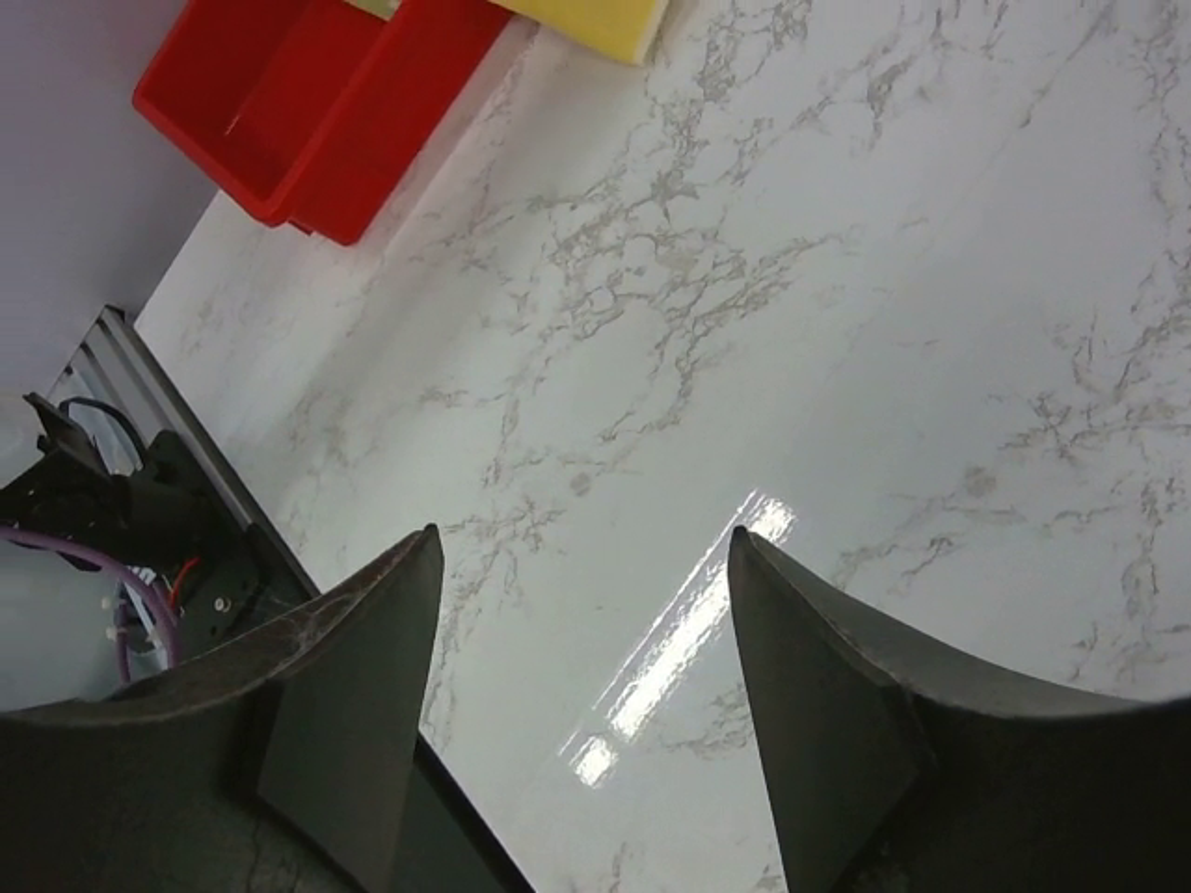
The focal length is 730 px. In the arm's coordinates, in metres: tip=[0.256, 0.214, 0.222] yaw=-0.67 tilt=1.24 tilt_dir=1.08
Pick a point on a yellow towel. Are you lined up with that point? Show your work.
Yellow towel: pixel (618, 28)
Going straight down, the gripper lands at: (808, 628)
Gap right in the image ~ -0.069 m
Gap up in the image ~ 0.360 m
Image right, in the arm's axes = (cos(yaw), sin(yaw)) = (cos(-0.67), sin(-0.67)) = (0.784, -0.621)
Image up, in the arm's axes = (-sin(yaw), cos(yaw)) = (0.621, 0.784)
Move = gap right * image right + gap up * image up = -0.069 * (0.784, -0.621) + 0.360 * (0.621, 0.784) = (0.169, 0.325) m
New position = tip + move = (0.256, 0.214) + (0.169, 0.325) = (0.425, 0.539) m
Length of the move = sqrt(0.169**2 + 0.325**2) = 0.366 m
Lined up (within 0.02 m)? 0.366 >= 0.02, so no
